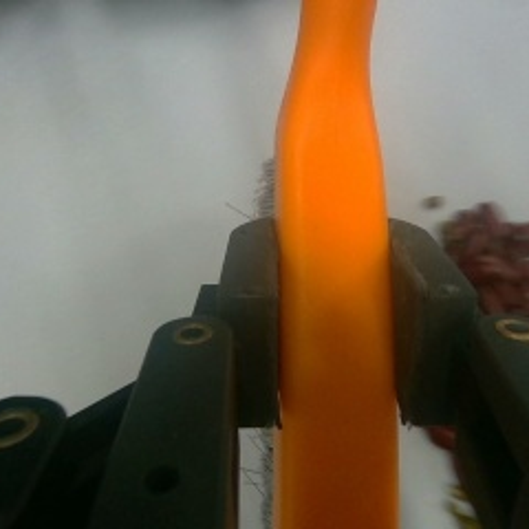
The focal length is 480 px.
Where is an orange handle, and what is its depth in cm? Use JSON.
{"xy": [338, 435], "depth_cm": 8.6}
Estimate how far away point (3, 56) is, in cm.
23.0
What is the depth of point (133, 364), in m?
0.181
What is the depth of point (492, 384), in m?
0.066
